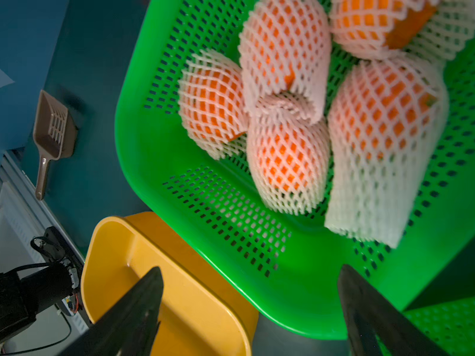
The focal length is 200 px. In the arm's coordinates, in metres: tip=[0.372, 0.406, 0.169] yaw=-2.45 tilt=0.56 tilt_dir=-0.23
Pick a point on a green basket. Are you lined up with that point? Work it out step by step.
Green basket: pixel (280, 257)
Going straight down, the gripper lands at: (289, 213)
Error right in the image ≈ -0.001 m
Error up in the image ≈ -0.025 m
Image right, in the arm's axes = (cos(yaw), sin(yaw)) = (cos(-2.45), sin(-2.45)) = (-0.770, -0.638)
Image up, in the arm's axes = (-sin(yaw), cos(yaw)) = (0.638, -0.770)
Move = error right × image right + error up × image up = -0.001 × (-0.770, -0.638) + (-0.025) × (0.638, -0.770) = (-0.015, 0.020) m
Goal = tip + move = (0.372, 0.406) + (-0.015, 0.020) = (0.357, 0.426) m
Distance to move = √((-0.015)² + 0.020²) = 0.025 m
Lined up (within 0.02 m)? 0.025 ≥ 0.02, so no
